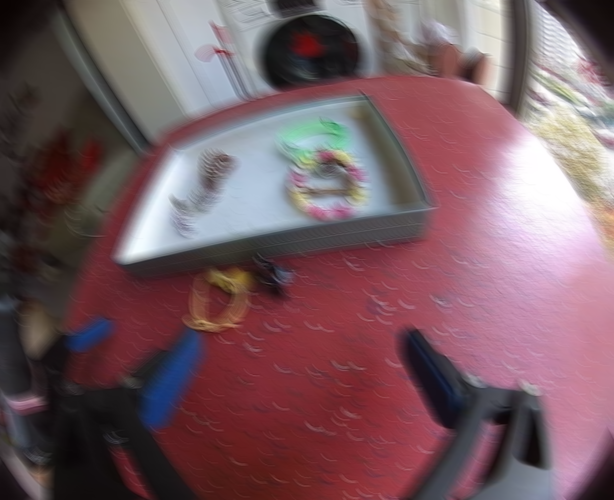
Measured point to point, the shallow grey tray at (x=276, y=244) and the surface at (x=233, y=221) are 7 centimetres apart.
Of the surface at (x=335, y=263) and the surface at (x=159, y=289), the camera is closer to the surface at (x=335, y=263).
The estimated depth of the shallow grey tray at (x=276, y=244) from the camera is 17 centimetres.
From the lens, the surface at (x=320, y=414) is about 12 centimetres away.
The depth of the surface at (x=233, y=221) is 22 centimetres.
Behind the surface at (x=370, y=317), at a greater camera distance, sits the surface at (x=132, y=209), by 17 centimetres.
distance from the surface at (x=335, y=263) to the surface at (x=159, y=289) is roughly 17 centimetres
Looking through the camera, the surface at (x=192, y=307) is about 19 centimetres away.
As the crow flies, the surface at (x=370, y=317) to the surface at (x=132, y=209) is 39 centimetres.
